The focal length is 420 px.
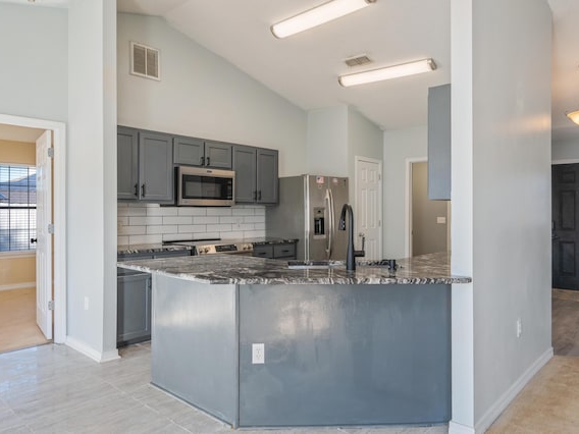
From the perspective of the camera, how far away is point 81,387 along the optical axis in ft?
9.91

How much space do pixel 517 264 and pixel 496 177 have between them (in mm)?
737

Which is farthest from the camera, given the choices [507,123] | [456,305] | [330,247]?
[330,247]

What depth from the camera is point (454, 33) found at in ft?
7.55

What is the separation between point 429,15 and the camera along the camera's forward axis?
368cm

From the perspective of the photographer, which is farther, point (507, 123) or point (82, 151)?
point (82, 151)

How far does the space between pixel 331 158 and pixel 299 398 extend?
4.10 m

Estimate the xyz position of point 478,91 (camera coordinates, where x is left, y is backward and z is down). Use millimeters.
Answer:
(-1066, -2328, -709)

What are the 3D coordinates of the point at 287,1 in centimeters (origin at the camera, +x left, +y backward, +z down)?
(1, -378, -195)

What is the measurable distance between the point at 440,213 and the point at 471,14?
5695mm

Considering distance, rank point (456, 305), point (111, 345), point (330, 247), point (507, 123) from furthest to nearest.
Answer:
point (330, 247) → point (111, 345) → point (507, 123) → point (456, 305)

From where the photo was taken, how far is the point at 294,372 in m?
2.40

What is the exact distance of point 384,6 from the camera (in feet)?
12.0

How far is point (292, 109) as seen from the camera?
19.9 feet

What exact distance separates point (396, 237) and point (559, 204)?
2779 millimetres

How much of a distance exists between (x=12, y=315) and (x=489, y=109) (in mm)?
5519

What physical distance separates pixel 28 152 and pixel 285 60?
4.84 m

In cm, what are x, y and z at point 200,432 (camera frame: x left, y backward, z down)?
(50, -235, 121)

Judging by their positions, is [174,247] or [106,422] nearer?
[106,422]

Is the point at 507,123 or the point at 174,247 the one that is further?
the point at 174,247

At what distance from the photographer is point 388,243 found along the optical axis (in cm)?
661

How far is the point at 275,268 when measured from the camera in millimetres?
2541

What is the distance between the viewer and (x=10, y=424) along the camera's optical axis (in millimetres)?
2502
